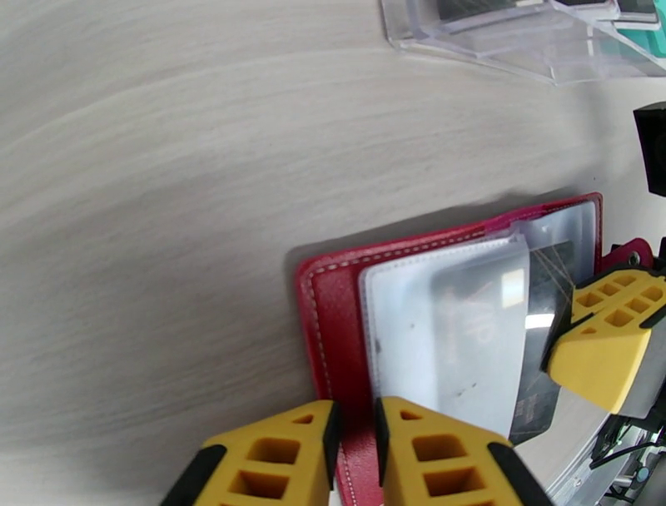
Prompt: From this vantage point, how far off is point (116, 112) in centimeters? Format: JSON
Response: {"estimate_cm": 5.9}

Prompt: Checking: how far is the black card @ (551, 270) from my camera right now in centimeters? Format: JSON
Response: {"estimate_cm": 10.3}

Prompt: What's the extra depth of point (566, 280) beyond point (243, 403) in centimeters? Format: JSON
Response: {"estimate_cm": 2.6}

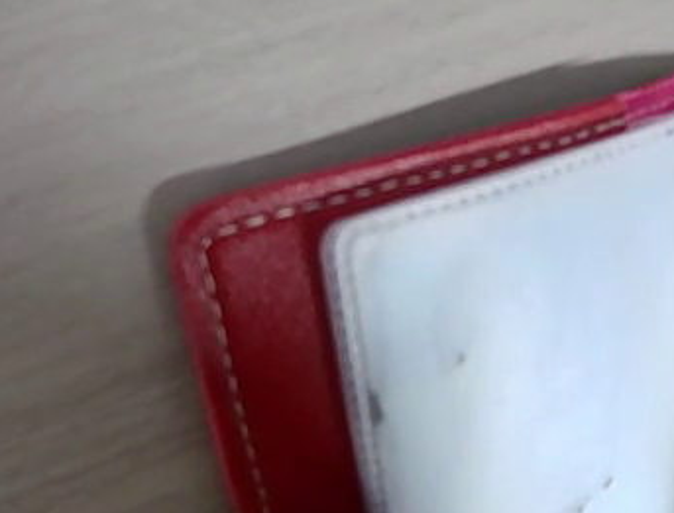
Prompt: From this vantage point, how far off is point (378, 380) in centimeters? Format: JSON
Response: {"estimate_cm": 8.9}

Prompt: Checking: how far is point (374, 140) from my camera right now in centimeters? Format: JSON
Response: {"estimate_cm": 9.1}

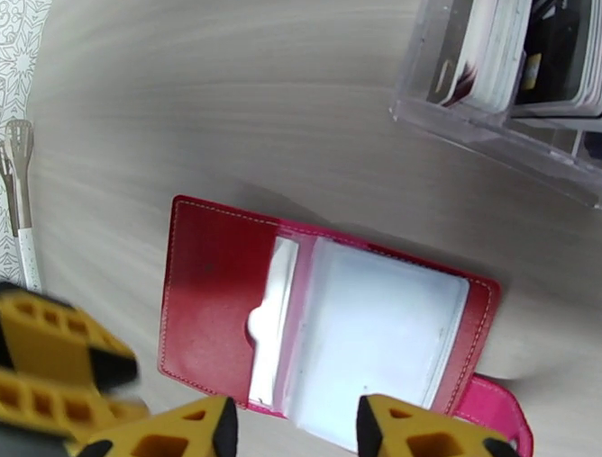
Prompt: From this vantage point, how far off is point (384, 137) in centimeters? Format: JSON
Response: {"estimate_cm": 15.0}

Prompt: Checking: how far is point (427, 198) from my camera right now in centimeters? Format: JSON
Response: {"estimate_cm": 14.3}

